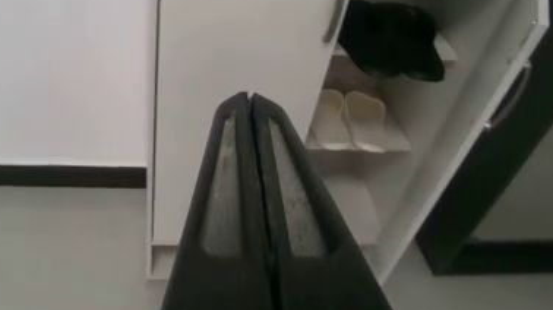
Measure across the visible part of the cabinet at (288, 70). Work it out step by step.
Real size ≈ 50.6 cm
Edge pixels: (151, 68), (516, 75)
Size in the image = √((516 - 151)² + (75 - 68)²) = 365 px
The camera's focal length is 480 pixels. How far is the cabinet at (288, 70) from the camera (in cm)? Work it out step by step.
Depth = focal length × real size / size in the image = 480 × 50.6 / 365 = 66.5 cm
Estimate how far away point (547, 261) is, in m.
1.105
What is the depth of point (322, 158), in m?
1.135
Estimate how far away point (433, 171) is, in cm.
82.9
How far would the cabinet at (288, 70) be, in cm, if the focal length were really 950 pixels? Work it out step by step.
Depth = focal length × real size / size in the image = 950 × 50.6 / 365 = 131.7 cm
